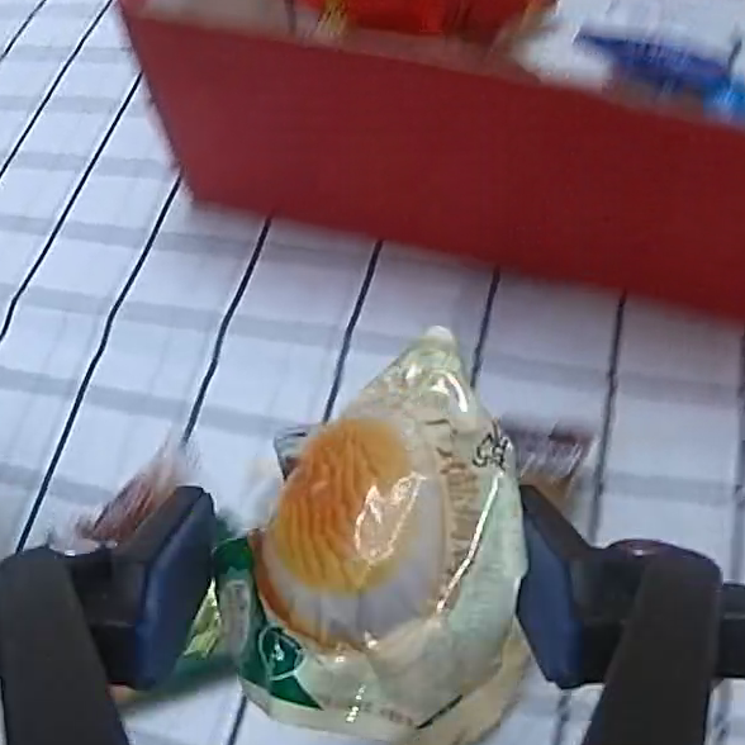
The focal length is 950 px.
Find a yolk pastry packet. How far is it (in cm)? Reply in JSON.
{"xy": [368, 598], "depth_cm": 12.0}
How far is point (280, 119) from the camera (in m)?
0.327
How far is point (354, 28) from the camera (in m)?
0.392
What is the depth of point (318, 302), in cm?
36.1
